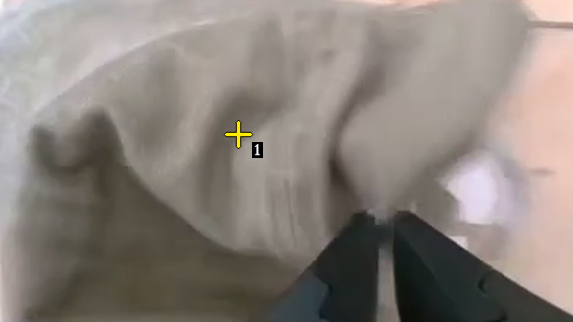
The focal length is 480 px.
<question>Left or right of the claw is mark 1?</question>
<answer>left</answer>
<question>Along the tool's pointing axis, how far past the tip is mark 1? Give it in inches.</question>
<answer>1.5 inches</answer>
